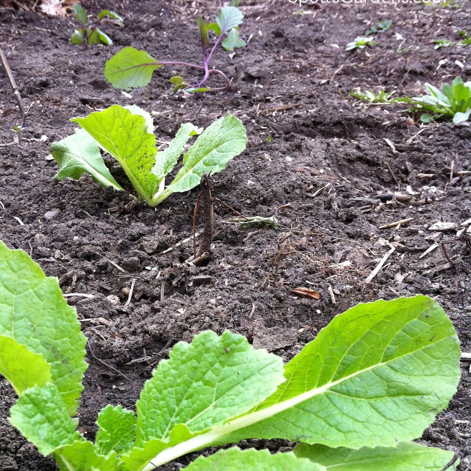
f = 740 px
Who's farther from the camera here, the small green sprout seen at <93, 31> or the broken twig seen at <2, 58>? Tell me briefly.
The small green sprout, by depth.

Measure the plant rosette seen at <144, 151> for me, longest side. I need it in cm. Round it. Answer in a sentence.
I make the plant rosette seen at <144, 151> about 16 centimetres.

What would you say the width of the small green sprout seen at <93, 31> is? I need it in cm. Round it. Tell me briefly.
About 7 centimetres across.

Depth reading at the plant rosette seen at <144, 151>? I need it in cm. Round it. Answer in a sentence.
It's 62 centimetres away.

